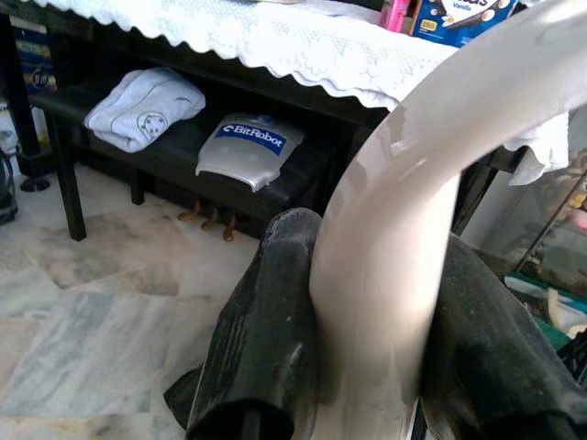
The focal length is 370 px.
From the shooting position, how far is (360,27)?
0.59 meters

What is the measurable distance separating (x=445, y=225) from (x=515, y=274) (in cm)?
112.0

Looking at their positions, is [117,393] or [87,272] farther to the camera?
[87,272]

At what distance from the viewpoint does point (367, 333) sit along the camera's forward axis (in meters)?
0.06

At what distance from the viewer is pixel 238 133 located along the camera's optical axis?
2.542ft

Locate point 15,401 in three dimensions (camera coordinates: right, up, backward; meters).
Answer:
(-0.569, -0.383, -0.761)

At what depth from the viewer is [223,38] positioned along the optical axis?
668 millimetres

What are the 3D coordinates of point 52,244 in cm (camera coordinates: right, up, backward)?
(-70.9, -8.8, -109.0)

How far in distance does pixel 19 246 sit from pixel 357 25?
107.8cm

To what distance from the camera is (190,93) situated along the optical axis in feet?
2.77

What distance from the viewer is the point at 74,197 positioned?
104.8 centimetres

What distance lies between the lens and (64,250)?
3.539 feet

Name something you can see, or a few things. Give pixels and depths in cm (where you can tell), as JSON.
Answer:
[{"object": "folded white garment", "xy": [147, 105], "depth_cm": 78.5}, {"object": "grey BitRobot bag", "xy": [252, 147], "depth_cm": 75.1}, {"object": "dustpan", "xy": [404, 238]}]

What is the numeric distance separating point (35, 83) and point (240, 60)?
95.0 centimetres

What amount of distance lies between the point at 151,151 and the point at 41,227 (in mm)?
623

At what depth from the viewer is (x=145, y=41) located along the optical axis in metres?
0.74

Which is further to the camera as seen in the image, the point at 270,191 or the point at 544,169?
the point at 270,191

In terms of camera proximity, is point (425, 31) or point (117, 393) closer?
point (425, 31)
